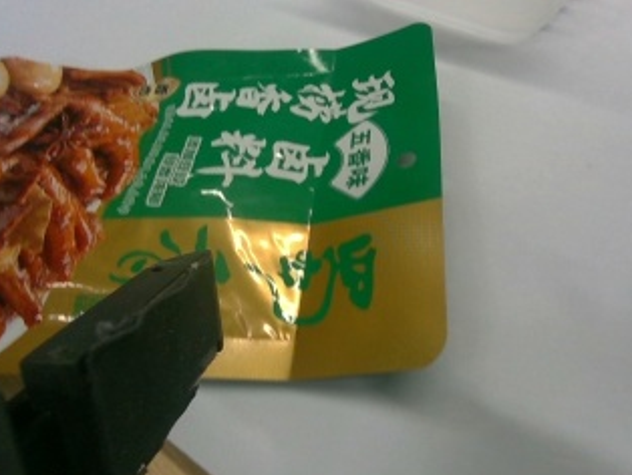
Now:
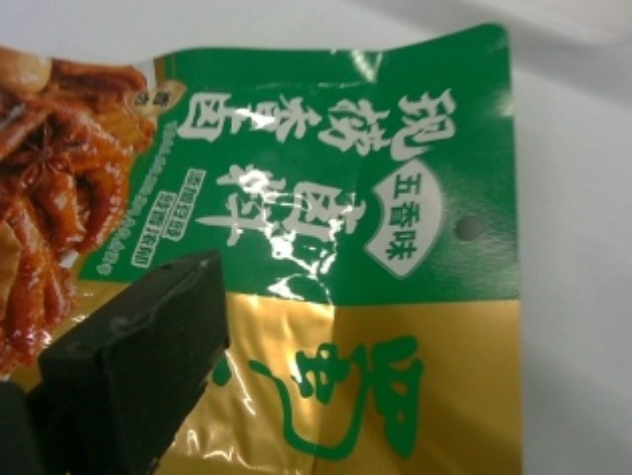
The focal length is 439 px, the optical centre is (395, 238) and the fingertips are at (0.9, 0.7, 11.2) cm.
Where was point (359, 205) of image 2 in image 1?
[324, 156]
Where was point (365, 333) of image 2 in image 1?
[333, 238]
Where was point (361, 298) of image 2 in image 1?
[328, 216]
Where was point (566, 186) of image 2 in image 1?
[484, 142]
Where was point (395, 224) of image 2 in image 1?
[352, 165]
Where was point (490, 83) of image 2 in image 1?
[419, 65]
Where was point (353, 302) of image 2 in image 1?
[323, 219]
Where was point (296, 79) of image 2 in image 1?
[270, 71]
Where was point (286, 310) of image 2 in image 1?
[273, 228]
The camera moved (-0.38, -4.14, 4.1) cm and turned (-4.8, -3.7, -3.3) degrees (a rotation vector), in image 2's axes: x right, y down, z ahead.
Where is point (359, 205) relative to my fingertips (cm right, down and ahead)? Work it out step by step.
In image 1: (324, 156)
Lens distortion: small
With the camera's turn undone = (324, 156) rotated by (4.8, 3.7, 3.3) degrees = (358, 115)
Shift in y = 115 - 205 = -90 px
Pixels from centre = 115 - 238 = -123 px
Depth = (focal length * move down - pixels from centre * move ahead) / shift = (439 * (-4.14) - (-123) * 4.1) / (-90) = (-1817.46 - (-504.3)) / (-90) = -1313.16 / (-90) = 14.6 cm
Right of the camera = (x - centre x) * depth / focal length = (359 - 395) * 14.6 / 439 = -1.2 cm
Down from the camera = (y - centre y) * depth / focal length = (205 - 238) * 14.6 / 439 = -1.1 cm
From the fingertips = (right, down, depth) - fingertips = (-1.2, -1.1, 14.6) - (0.9, 0.7, 11.2) = (-2.1, -1.8, 3.4) cm
Between the fingers? no
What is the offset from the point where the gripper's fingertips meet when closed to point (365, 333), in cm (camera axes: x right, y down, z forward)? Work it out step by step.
In image 1: (333, 238)
Lens distortion: small
With the camera's turn undone = (333, 238) rotated by (4.8, 3.7, 3.3) degrees = (363, 199)
Shift in y = 199 - 333 = -134 px
Pixels from centre = 199 - 238 = -39 px
Depth = (focal length * move down - pixels from centre * move ahead) / shift = (439 * (-4.14) - (-39) * 4.1) / (-134) = (-1817.46 - (-159.9)) / (-134) = -1657.56 / (-134) = 12.4 cm
Right of the camera = (x - centre x) * depth / focal length = (365 - 395) * 12.4 / 439 = -0.8 cm
Down from the camera = (y - centre y) * depth / focal length = (333 - 238) * 12.4 / 439 = 2.7 cm
From the fingertips = (right, down, depth) - fingertips = (-0.8, 2.7, 12.4) - (0.9, 0.7, 11.2) = (-1.7, 2.0, 1.2) cm
Between the fingers? no
